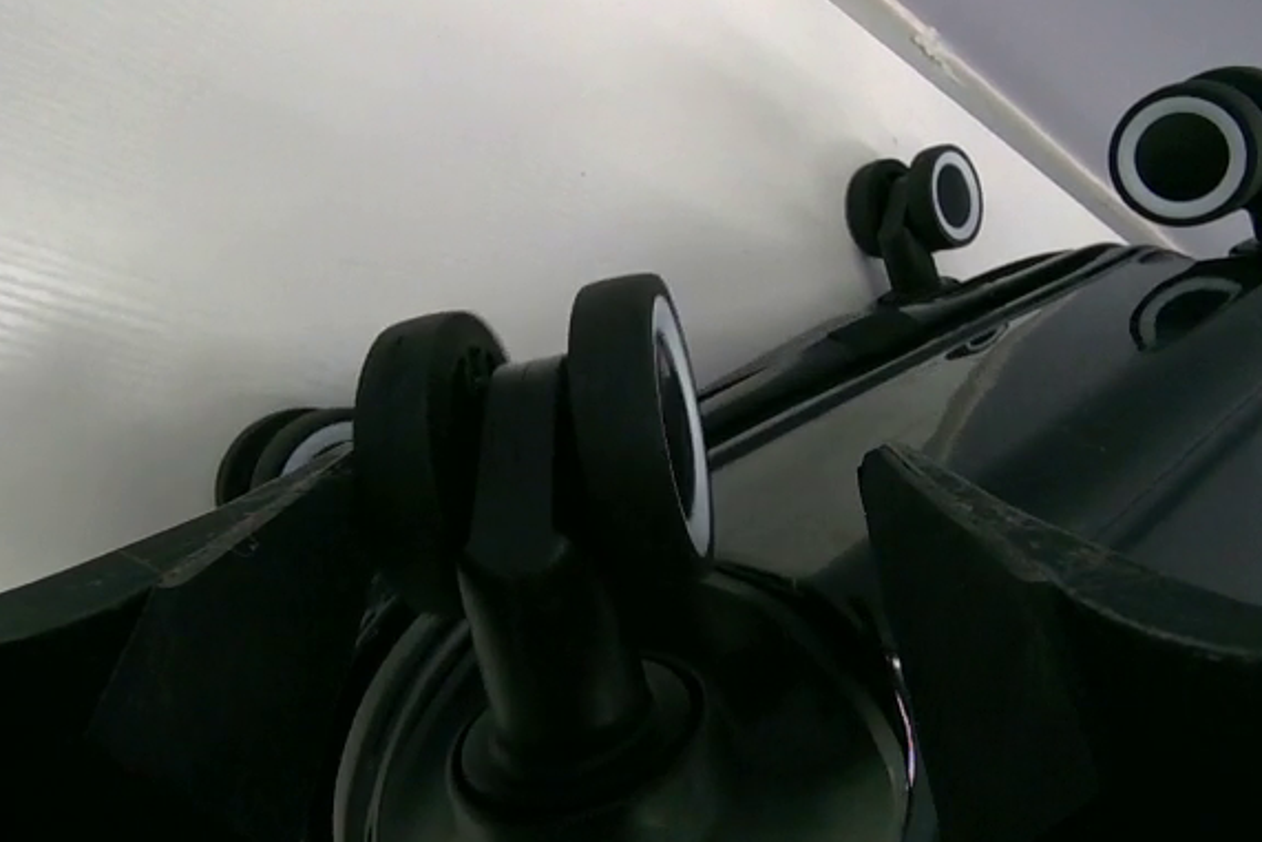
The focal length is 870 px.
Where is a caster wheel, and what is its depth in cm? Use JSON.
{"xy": [635, 407], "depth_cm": 11.7}
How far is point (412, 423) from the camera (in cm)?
11.9
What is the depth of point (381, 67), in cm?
32.2
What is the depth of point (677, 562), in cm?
11.8
